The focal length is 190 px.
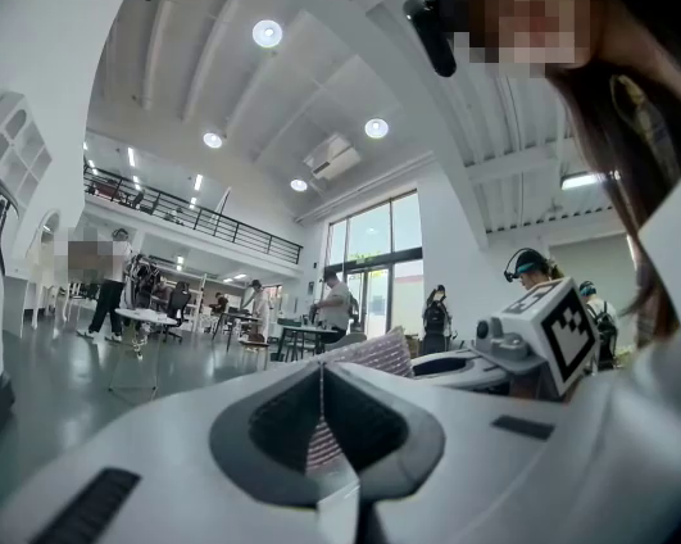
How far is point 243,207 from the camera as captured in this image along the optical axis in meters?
5.599

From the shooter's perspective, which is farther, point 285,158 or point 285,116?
point 285,158

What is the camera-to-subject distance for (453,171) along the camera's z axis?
167.9 cm

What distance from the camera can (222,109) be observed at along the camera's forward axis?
3.727m

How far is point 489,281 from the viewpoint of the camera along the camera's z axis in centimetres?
302.6

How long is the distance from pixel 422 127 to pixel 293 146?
480.7 centimetres

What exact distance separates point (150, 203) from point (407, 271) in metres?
7.006

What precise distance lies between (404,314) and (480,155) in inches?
132.80

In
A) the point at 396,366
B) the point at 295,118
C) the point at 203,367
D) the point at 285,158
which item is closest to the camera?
the point at 396,366

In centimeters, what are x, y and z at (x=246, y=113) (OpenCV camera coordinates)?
(-240.4, -424.9, 387.4)

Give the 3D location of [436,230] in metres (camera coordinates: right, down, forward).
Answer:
(2.046, -0.869, 3.865)

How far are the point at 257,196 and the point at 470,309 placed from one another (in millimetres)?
6642

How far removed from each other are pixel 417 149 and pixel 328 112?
2.331 meters

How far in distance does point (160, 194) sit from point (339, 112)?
206.11 inches

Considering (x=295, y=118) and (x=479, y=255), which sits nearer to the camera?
(x=479, y=255)

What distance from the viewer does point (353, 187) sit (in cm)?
537.8

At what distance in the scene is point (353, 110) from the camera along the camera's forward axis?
3744 millimetres

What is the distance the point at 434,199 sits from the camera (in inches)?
158.32

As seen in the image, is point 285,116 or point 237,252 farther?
point 237,252

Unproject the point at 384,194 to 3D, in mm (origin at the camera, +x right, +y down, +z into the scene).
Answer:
(1209, -2102, 5004)

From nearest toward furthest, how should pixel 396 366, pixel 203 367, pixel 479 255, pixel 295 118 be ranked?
pixel 396 366 → pixel 203 367 → pixel 479 255 → pixel 295 118

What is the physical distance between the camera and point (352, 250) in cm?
578.1

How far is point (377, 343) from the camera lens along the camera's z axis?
0.514 ft
